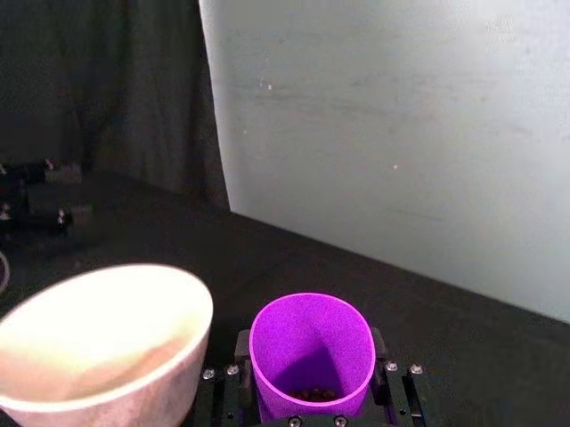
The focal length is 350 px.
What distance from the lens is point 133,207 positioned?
0.61 metres

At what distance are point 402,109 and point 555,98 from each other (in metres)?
0.23

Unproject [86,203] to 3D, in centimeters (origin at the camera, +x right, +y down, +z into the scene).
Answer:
(-36.0, -2.0, 63.6)

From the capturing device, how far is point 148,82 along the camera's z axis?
2.738 ft

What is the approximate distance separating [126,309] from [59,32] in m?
0.68

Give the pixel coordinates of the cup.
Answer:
(313,342)

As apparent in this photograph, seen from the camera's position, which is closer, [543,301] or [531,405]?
[531,405]

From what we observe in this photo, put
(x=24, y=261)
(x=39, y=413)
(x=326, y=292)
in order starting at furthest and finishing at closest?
(x=24, y=261) → (x=326, y=292) → (x=39, y=413)

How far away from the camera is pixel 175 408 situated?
214 millimetres

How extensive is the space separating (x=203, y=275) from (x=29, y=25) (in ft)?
2.04

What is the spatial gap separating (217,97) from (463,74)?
0.60m

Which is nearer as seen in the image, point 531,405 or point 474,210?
point 531,405

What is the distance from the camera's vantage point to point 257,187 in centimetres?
95.3

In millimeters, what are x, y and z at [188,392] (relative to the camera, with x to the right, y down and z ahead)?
(-61, 114, 221)

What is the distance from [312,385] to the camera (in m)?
0.17

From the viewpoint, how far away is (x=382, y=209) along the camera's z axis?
2.458 ft

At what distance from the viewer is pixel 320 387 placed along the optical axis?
171 mm

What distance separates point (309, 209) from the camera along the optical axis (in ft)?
2.85

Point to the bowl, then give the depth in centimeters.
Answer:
(99, 337), 27.5 centimeters
